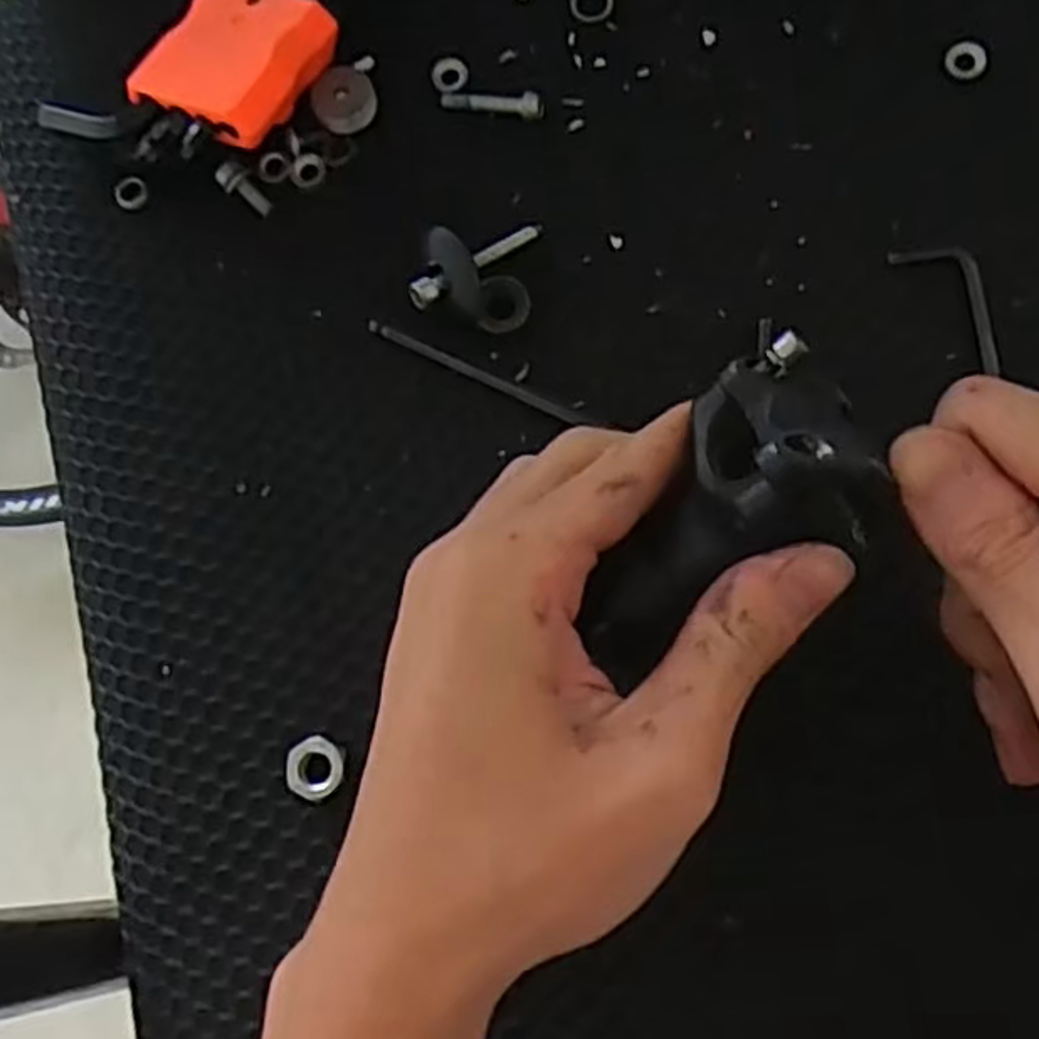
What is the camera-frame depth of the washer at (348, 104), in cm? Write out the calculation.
Opposite edges: (343, 65), (343, 136)
Actual span parallel to the image plane ≈ 2.3 cm
Apparent span = 136 − 65 = 71 px
Focal length ≈ 1000 px
Distance from the camera = focal length × actual span / apparent span = 1000 × 2.3 / 71 = 32.4 cm
